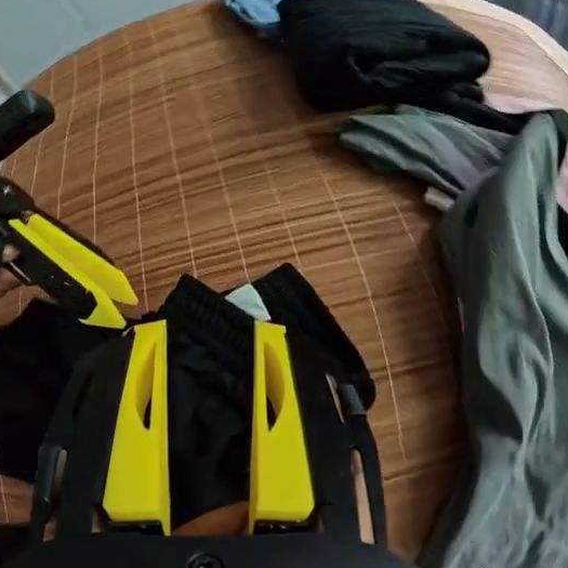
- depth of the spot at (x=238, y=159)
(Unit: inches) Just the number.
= 14.7
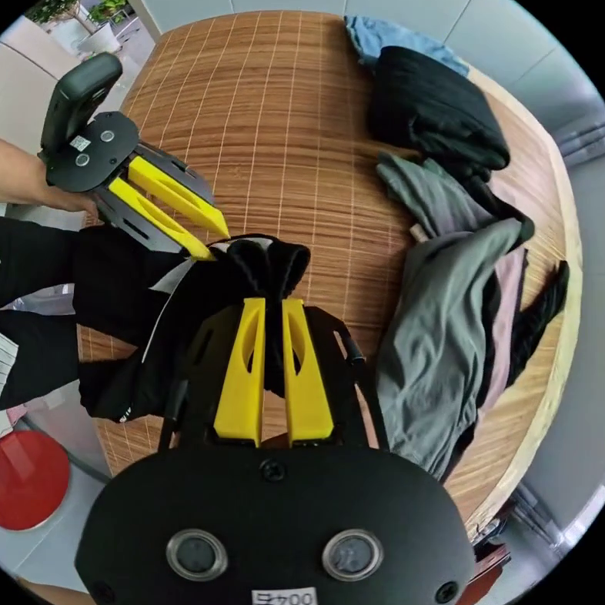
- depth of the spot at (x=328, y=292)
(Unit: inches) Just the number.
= 13.3
